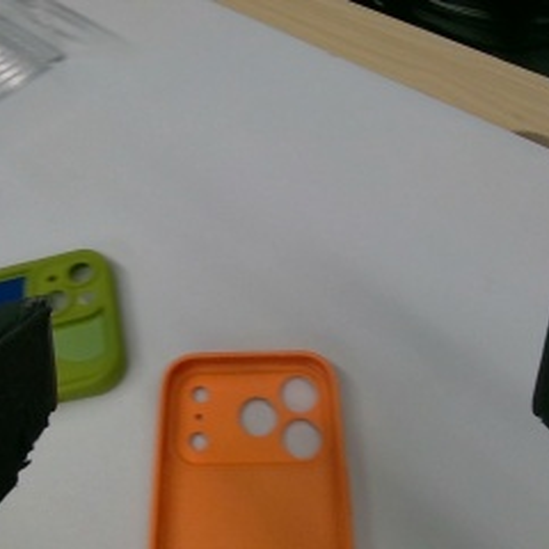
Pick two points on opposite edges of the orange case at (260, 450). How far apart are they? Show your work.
Real size ≈ 7.5 cm
Edge pixels: (158, 450), (341, 450)
Apparent size = 341 − 158 = 183 px
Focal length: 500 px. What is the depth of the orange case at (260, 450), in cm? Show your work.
Depth = focal length × real size ÷ apparent size = 500 × 7.5 ÷ 183 = 20.5 cm
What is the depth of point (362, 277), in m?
0.247
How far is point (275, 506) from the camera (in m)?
0.193
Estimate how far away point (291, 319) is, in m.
0.238
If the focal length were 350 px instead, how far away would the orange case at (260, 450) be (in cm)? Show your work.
Depth = focal length × real size ÷ apparent size = 350 × 7.5 ÷ 183 = 14.3 cm
